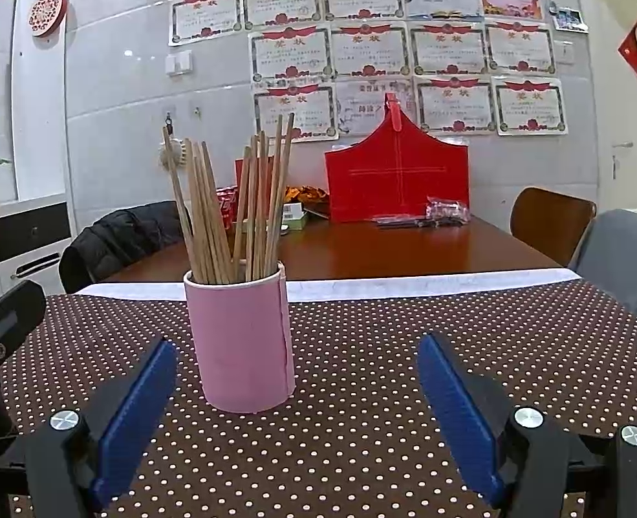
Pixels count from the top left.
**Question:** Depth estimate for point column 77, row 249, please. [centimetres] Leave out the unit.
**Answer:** 74.6

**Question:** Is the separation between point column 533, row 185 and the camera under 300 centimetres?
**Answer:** Yep

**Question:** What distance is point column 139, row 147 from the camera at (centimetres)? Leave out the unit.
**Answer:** 133.7

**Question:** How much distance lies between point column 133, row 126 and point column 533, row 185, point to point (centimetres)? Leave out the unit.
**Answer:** 145.7

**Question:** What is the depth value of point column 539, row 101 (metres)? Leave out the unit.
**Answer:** 1.151

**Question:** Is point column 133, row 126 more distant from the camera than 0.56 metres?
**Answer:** Yep

